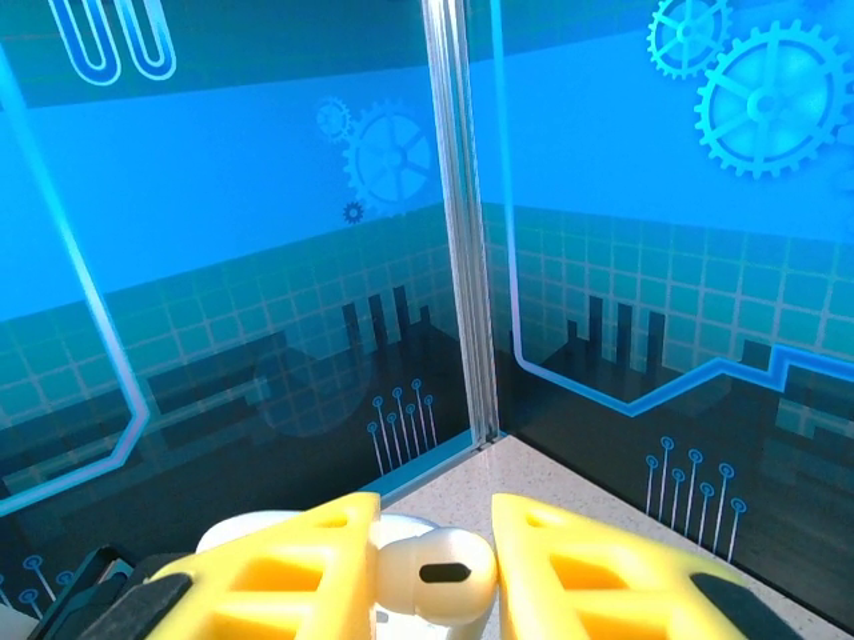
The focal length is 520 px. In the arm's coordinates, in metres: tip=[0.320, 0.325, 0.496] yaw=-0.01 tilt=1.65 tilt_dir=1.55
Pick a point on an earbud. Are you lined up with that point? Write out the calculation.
Earbud: at (437, 576)
Spot straight below the gripper: (436, 519)
Gap right in the image ≈ 0.000 m
Gap up in the image ≈ -0.011 m
Image right, in the arm's axes = (cos(yaw), sin(yaw)) = (cos(-0.01), sin(-0.01)) = (1.000, -0.010)
Image up, in the arm's axes = (-sin(yaw), cos(yaw)) = (0.010, 1.000)
Move = gap right · image right + gap up · image up = 0.000 · (1.000, -0.010) + (-0.011) · (0.010, 1.000) = (0.000, -0.011) m
Target = tip + move = (0.320, 0.325) + (0.000, -0.011) = (0.320, 0.314) m
Distance to move = √(0.000² + (-0.011)²) = 0.011 m
Lined up (within 0.02 m)? 0.011 < 0.02, so yes
